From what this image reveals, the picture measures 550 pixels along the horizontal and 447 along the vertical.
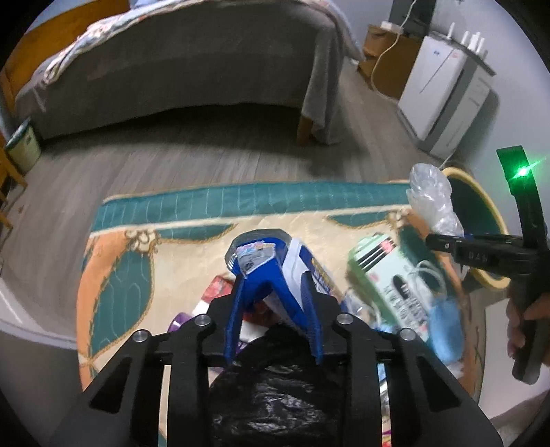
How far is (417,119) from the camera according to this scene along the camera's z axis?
0.780 metres

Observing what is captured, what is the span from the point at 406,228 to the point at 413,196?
0.182 feet

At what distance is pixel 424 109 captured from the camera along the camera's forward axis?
0.709 meters

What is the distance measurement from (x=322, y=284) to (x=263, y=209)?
0.449ft

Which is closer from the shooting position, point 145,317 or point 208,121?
point 145,317

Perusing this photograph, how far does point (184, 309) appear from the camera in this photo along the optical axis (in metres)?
0.185

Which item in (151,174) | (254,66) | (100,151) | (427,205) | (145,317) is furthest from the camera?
(100,151)

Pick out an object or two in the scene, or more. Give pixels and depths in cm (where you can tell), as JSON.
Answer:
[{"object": "bin", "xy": [496, 214]}, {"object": "grey-covered bed", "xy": [192, 65], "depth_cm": 45.8}, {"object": "patterned rug", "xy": [192, 227], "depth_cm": 22.4}, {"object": "black plastic bag", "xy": [275, 389]}, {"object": "white appliance", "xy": [444, 89]}, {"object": "blue face mask", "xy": [444, 327], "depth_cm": 15.0}]

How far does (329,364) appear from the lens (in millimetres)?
60

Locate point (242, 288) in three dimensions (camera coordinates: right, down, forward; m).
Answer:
(-0.015, 0.030, 0.096)

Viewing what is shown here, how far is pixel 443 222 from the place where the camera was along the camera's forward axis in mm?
185

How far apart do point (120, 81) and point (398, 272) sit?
0.914m

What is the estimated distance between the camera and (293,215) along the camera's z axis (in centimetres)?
24.3

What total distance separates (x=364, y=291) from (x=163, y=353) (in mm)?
207

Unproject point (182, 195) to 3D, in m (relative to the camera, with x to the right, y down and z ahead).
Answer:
(-0.113, -0.035, 0.241)

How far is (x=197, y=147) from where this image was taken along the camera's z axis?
2.096ft

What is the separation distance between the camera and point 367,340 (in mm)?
61

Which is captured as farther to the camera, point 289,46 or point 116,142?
point 116,142
